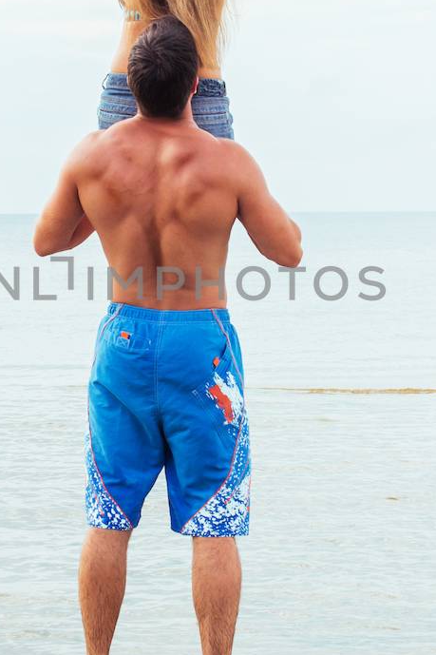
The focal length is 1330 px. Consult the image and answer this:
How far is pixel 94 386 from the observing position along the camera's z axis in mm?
4434

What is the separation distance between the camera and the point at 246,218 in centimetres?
430

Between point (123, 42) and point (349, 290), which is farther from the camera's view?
point (349, 290)

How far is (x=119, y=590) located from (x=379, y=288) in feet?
141

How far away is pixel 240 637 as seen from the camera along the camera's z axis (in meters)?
5.45

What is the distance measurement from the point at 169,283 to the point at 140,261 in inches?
4.7

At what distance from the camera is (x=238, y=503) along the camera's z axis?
4.45m

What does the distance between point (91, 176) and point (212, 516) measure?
1182 mm

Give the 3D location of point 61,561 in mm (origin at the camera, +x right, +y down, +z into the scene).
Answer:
(-806, 1197, 6854)

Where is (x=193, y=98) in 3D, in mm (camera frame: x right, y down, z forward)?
(-83, -770, 4448)

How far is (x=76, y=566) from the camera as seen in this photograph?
22.5ft

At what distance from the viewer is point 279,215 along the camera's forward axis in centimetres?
433

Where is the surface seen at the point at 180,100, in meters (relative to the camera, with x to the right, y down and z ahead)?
(-0.12, -0.72, 4.21)

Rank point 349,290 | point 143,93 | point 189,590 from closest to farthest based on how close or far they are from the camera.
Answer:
1. point 143,93
2. point 189,590
3. point 349,290

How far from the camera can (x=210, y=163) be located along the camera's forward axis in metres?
4.22

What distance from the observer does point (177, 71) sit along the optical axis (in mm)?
4151

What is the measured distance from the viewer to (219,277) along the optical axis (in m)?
4.38

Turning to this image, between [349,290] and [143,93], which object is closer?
[143,93]

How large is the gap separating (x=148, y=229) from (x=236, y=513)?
3.24 ft

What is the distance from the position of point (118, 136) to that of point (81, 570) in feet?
4.86

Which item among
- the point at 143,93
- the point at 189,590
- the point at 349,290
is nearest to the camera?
the point at 143,93

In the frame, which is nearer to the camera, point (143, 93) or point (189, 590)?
point (143, 93)

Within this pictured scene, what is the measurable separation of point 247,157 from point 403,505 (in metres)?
4.58
